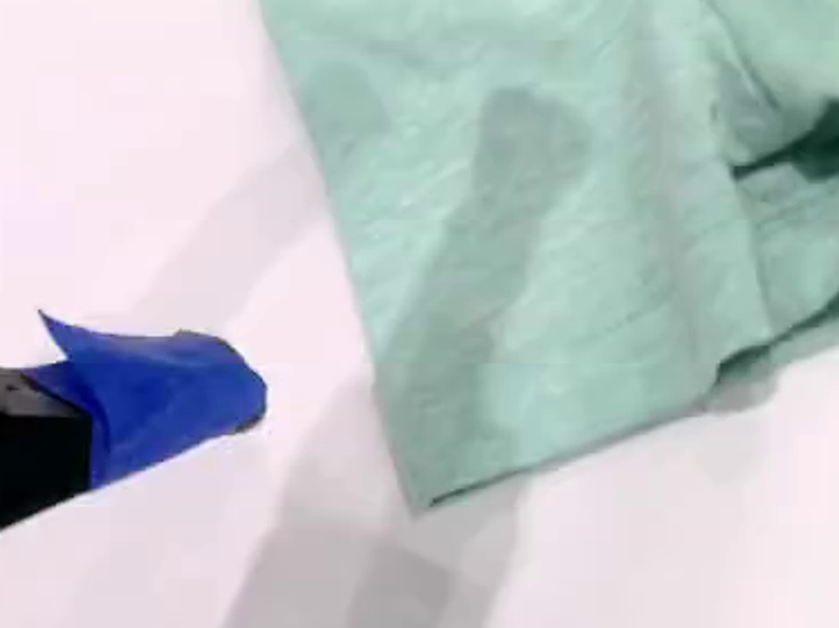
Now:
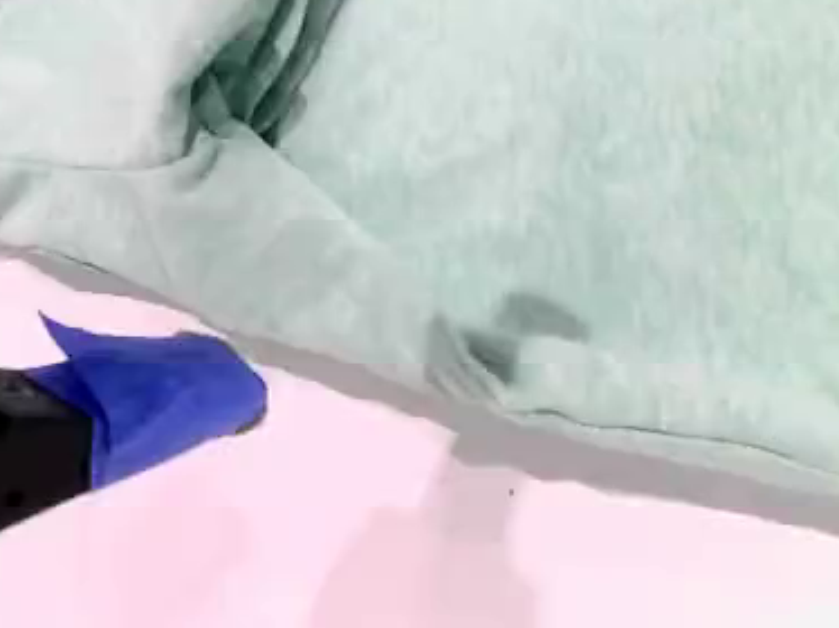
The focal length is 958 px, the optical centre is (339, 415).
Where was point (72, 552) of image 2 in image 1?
out of view
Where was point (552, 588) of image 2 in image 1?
out of view
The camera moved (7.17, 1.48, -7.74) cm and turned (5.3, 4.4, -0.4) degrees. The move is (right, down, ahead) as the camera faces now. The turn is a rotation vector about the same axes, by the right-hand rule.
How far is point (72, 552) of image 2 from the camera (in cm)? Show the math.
In image 1: out of view, so can't triangulate
Estimated depth ≈ 20.4 cm
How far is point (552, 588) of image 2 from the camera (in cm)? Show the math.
In image 1: out of view, so can't triangulate
Estimated depth ≈ 15.0 cm
